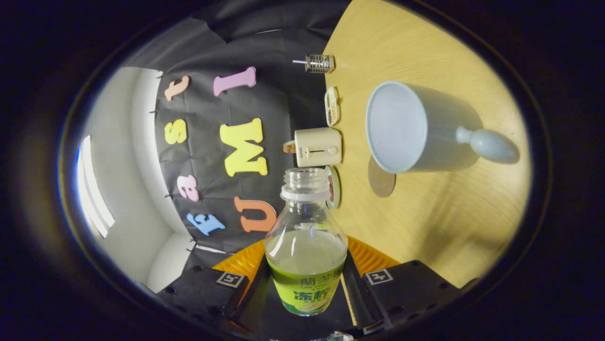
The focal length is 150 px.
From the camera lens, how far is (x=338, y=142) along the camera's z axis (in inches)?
17.90

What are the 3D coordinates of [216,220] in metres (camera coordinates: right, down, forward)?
(-0.644, 0.384, 0.900)

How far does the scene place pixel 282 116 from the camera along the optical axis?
705 millimetres

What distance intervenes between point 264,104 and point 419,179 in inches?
29.89

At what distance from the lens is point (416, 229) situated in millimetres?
150

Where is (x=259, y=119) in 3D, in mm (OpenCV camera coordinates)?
(-243, -318, 706)

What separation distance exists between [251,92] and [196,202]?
908 mm

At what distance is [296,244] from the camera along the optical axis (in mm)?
81

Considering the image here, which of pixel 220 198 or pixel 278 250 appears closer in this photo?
pixel 278 250

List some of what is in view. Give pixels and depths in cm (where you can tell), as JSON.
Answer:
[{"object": "glass jar", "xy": [319, 63]}, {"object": "bright window", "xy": [91, 189]}, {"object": "round brown coaster", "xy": [381, 182]}, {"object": "cream-coloured toaster", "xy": [317, 147], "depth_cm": 45.7}, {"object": "clear plastic bottle", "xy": [305, 246]}, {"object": "pale blue cup", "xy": [401, 125]}]

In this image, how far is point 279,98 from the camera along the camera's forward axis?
2.208 feet

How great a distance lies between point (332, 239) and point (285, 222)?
0.107 ft

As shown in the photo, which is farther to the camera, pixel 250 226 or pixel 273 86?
pixel 250 226

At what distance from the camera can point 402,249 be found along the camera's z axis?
0.168 meters

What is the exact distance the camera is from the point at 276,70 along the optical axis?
2.016 ft

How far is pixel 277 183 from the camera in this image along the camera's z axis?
814 mm

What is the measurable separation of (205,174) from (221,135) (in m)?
0.301

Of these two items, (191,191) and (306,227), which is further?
(191,191)
